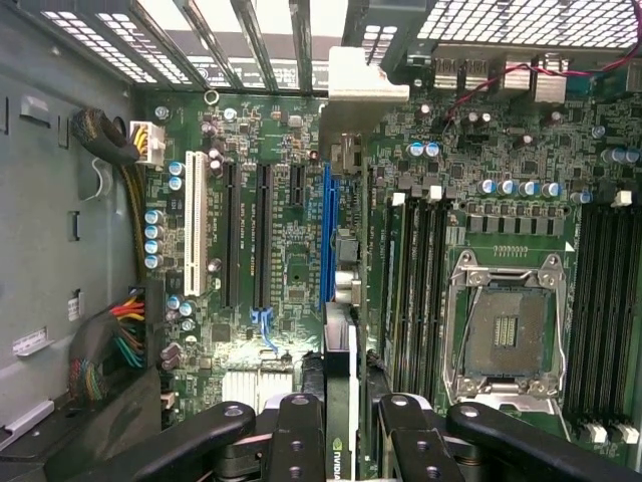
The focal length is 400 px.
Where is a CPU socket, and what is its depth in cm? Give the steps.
Position in the image: (505, 358)
Endpoints: (445, 329), (560, 334)
Apparent size = √((560 - 445)² + (334 - 329)²) = 115 px
True size ≈ 7.5 cm
Depth = focal length × true size / apparent size = 400 × 7.5 / 115 = 26.1 cm
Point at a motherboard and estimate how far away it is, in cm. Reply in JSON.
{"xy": [505, 228], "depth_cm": 24.3}
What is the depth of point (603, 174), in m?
0.246
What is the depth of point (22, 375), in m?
0.157
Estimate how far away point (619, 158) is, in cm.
23.8
